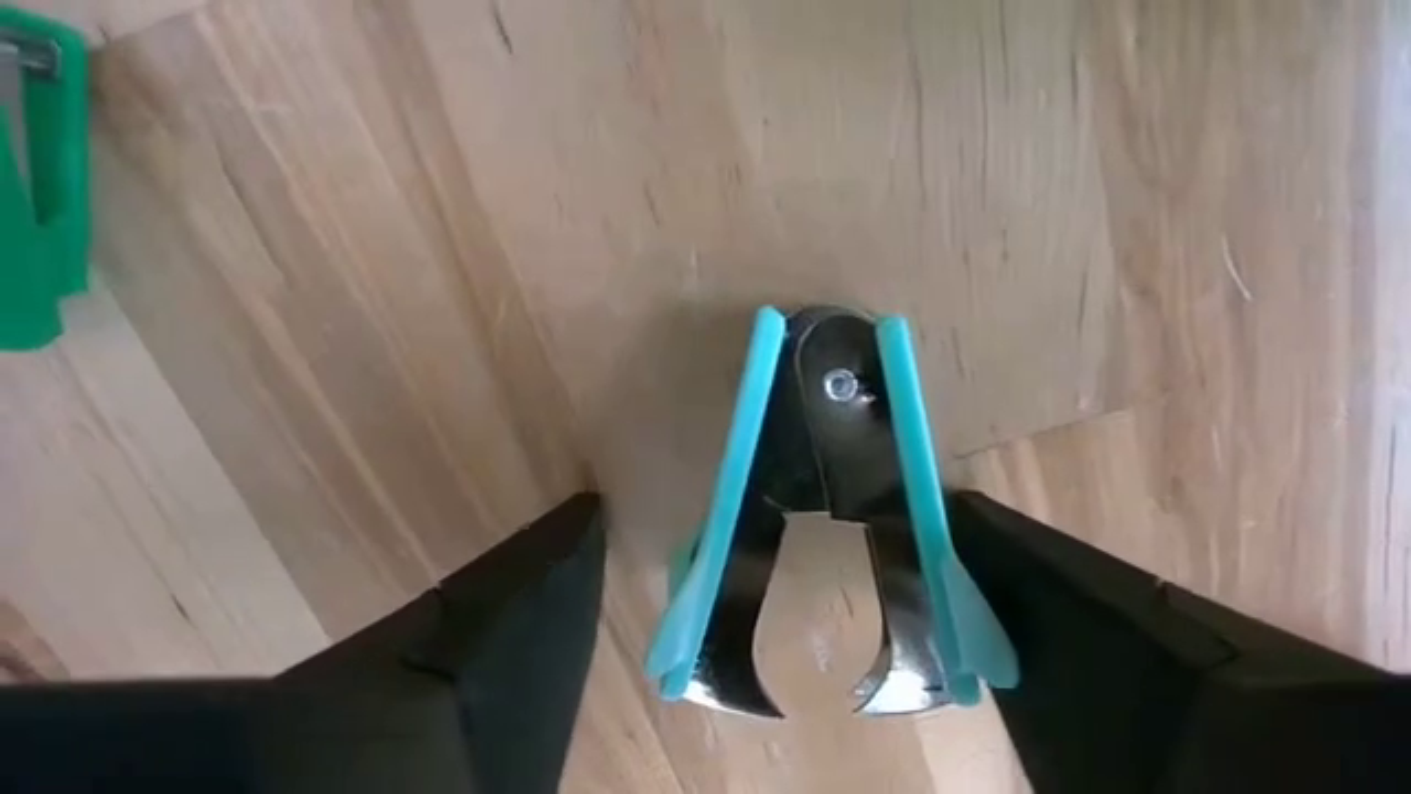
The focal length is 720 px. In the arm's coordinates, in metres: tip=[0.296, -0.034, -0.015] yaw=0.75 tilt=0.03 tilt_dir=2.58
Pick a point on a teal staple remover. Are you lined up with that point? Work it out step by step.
Teal staple remover: pixel (830, 468)
Going straight down, the gripper lands at: (785, 520)
Gap right in the picture ≈ 0.004 m
Gap up in the picture ≈ 0.014 m
Picture right, in the arm's axes = (cos(yaw), sin(yaw)) = (cos(0.75), sin(0.75)) = (0.732, 0.682)
Picture up, in the arm's axes = (-sin(yaw), cos(yaw)) = (-0.682, 0.732)
Move = gap right × picture right + gap up × picture up = 0.004 × (0.732, 0.682) + 0.014 × (-0.682, 0.732) = (-0.007, 0.013) m
New position = tip + move = (0.296, -0.034) + (-0.007, 0.013) = (0.289, -0.021) m
Length of the move = √((-0.007)² + 0.013²) = 0.015 m
Lined up (within 0.02 m)? 0.015 < 0.02, so yes
